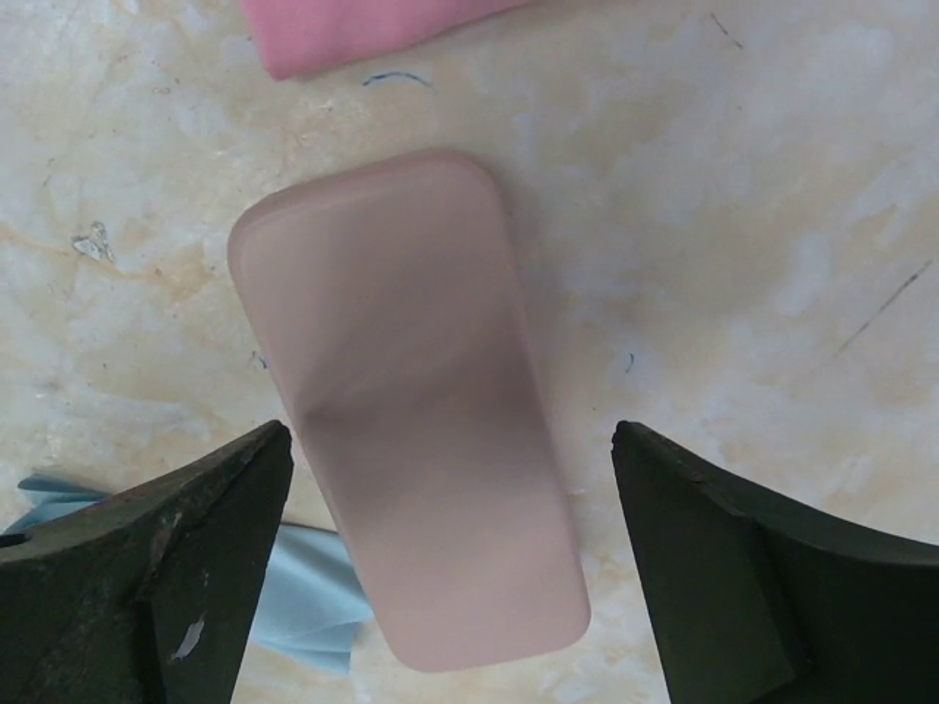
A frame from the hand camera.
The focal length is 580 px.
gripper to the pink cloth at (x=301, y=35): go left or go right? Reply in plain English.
To reach the pink cloth at (x=301, y=35), the hand has to go left.
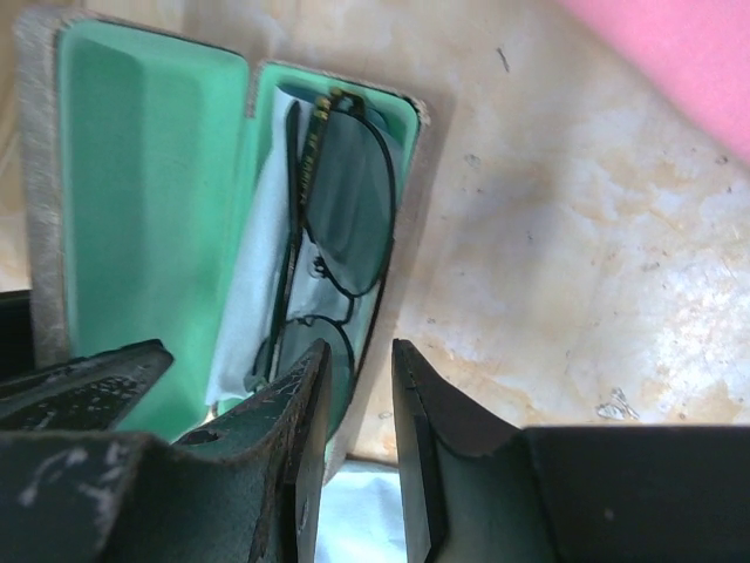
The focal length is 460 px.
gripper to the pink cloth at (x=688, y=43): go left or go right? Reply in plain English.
To reach the pink cloth, the hand has to go right.
